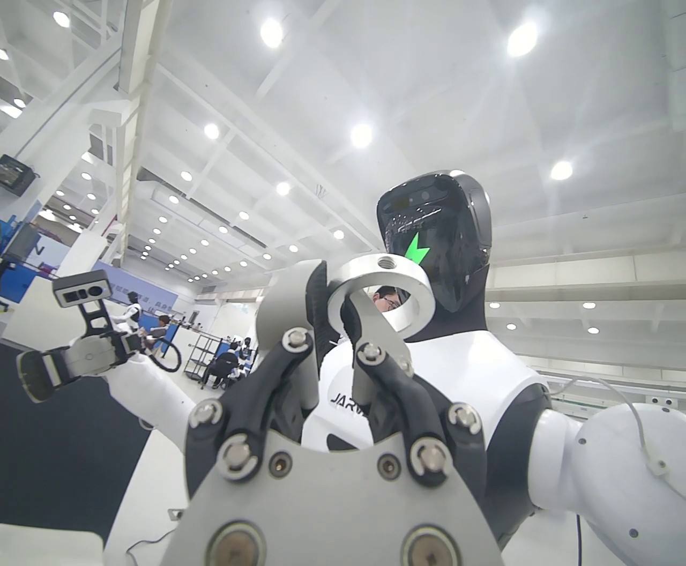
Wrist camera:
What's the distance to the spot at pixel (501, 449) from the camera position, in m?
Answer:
0.220 m
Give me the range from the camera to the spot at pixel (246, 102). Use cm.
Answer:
432.2 cm
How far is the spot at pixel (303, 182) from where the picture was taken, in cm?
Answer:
529.9 cm
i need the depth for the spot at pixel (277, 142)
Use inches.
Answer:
186.9 in
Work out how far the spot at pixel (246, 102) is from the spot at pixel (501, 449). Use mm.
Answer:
5566 mm
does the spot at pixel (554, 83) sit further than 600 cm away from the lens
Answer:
no
